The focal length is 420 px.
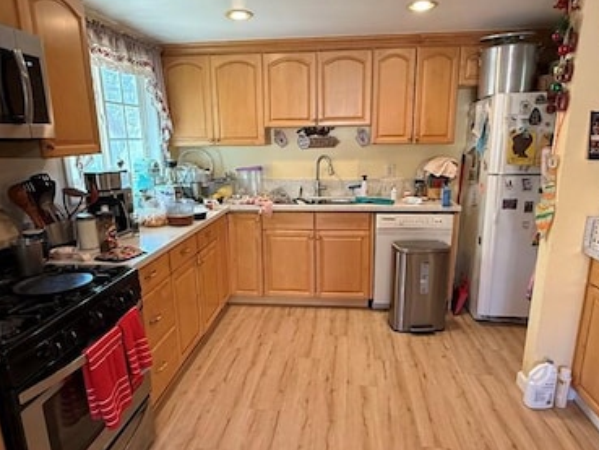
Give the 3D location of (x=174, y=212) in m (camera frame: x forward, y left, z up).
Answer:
(3.01, 0.89, 0.09)

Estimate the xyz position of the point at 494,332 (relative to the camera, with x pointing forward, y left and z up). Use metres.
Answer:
(3.23, -1.51, -0.84)

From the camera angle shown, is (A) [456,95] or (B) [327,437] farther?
(A) [456,95]

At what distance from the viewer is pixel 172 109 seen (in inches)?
150

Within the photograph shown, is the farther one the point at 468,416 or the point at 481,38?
the point at 481,38

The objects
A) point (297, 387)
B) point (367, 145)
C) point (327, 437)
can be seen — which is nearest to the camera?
point (327, 437)

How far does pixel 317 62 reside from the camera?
3585 millimetres

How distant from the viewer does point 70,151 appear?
2.03m

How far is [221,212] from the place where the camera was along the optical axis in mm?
3436

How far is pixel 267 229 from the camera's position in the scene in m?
3.62

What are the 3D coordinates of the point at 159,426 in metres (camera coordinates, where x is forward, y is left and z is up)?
(2.18, 0.74, -1.07)

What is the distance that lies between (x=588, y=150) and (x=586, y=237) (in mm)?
436

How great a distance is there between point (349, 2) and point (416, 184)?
1.76 m

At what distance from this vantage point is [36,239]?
1829 mm

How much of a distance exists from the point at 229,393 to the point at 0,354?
1.51 metres

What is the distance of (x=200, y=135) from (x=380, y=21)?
5.81 feet

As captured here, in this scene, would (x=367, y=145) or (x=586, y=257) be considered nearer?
(x=586, y=257)

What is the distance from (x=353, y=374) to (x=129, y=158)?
2317 millimetres

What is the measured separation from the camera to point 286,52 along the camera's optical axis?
3600mm

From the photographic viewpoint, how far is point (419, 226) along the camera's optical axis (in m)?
3.40

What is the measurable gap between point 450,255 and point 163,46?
2974mm

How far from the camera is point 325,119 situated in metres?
3.68

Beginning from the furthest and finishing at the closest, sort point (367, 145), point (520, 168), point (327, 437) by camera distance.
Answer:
1. point (367, 145)
2. point (520, 168)
3. point (327, 437)
